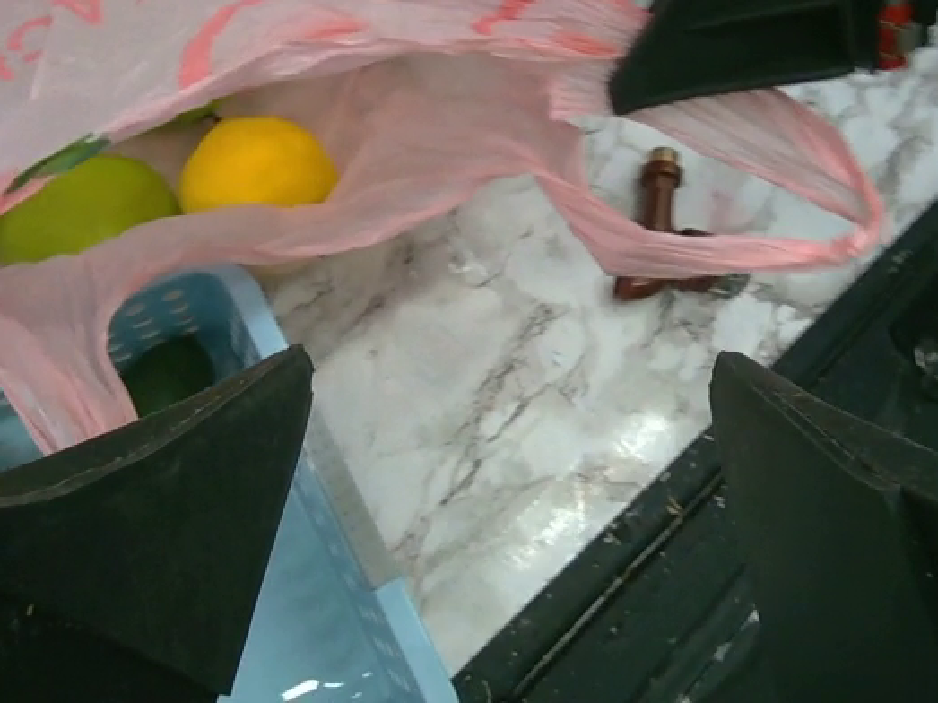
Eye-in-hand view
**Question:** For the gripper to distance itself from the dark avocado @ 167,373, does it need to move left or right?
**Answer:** right

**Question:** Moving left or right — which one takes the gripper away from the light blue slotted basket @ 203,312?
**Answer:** right

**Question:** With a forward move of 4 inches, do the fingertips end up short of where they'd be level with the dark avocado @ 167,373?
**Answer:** no

